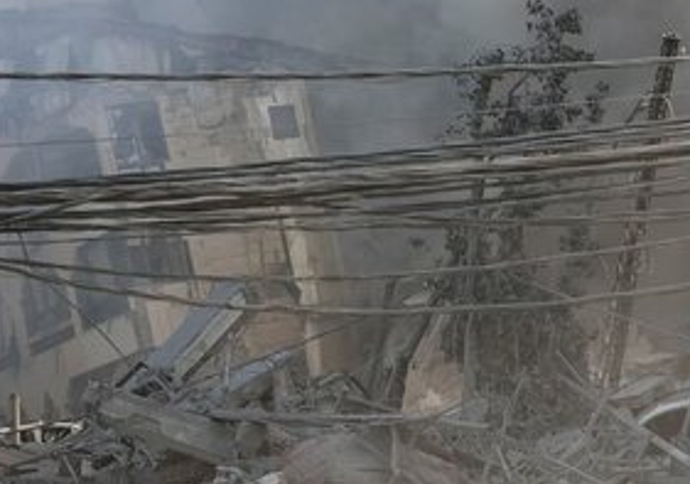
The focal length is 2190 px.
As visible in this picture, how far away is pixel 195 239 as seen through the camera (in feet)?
128

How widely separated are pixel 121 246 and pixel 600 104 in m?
10.2

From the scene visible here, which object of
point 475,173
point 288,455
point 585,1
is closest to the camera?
point 475,173

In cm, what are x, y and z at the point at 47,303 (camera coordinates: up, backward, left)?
(-117, -4148, 565)

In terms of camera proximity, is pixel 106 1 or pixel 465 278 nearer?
pixel 465 278

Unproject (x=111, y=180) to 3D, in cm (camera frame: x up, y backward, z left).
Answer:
(33, -1188, 127)

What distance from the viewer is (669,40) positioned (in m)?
20.9

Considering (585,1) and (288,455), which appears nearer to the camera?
(288,455)

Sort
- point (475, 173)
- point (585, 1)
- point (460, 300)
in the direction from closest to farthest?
1. point (475, 173)
2. point (460, 300)
3. point (585, 1)

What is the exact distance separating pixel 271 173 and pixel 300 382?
37.1 feet

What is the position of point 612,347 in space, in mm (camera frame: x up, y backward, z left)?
(-1212, -25322, -3063)

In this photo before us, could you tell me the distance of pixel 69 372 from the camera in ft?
135

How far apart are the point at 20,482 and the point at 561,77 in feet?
46.3

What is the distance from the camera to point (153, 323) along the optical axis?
1550 inches

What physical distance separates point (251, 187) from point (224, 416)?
8027 millimetres

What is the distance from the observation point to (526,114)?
96.3ft

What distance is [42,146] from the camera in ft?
136

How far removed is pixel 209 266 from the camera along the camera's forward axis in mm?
38644

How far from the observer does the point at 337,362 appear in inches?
1323

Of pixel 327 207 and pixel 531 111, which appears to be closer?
pixel 327 207

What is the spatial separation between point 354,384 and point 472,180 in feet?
36.2

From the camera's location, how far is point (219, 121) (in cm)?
3945

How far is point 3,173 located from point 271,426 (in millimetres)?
23757
